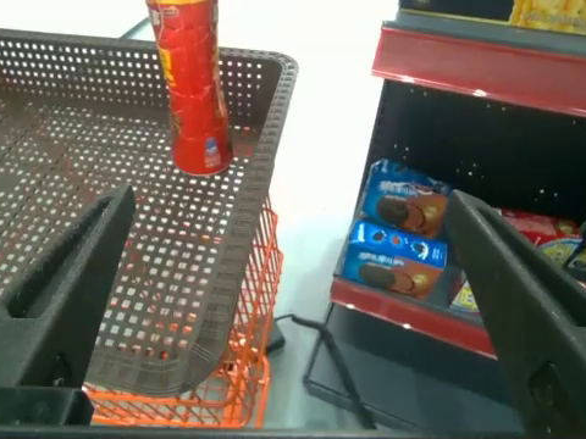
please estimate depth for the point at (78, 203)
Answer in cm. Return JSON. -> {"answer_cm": 37.6}
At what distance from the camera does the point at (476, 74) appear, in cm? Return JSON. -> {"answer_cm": 34.6}
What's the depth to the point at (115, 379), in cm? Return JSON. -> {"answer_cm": 20.6}
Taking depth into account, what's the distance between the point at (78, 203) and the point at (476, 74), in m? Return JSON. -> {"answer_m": 0.379}
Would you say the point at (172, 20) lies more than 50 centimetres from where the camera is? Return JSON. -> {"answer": false}
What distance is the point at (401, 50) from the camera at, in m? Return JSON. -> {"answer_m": 0.354}
